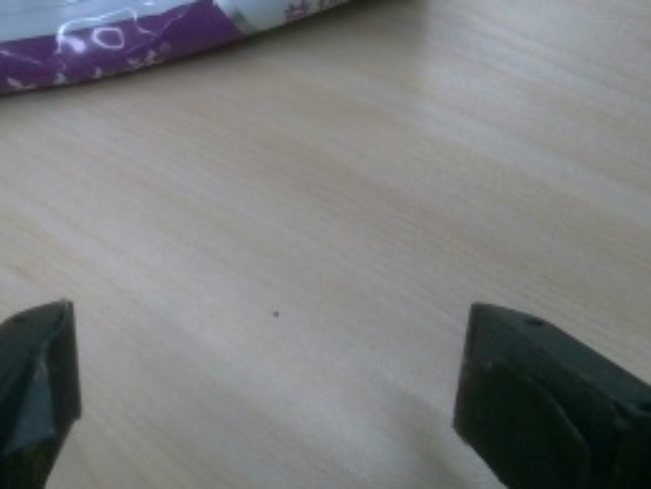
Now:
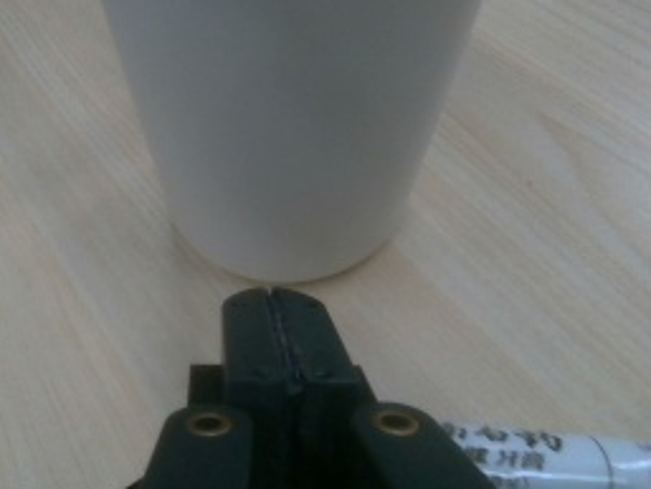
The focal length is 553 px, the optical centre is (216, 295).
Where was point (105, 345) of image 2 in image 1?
out of view
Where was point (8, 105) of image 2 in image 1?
out of view
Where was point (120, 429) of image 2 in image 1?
out of view
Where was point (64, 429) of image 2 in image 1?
out of view
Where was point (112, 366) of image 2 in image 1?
out of view
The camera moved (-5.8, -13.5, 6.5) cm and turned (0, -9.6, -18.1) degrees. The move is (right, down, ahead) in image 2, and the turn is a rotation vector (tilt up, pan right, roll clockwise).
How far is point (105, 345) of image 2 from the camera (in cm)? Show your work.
Match in image 1: out of view, so can't triangulate
Depth by eye ≈ 15.0 cm
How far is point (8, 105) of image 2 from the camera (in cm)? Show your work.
Match in image 1: out of view, so can't triangulate
Depth by eye ≈ 20.0 cm
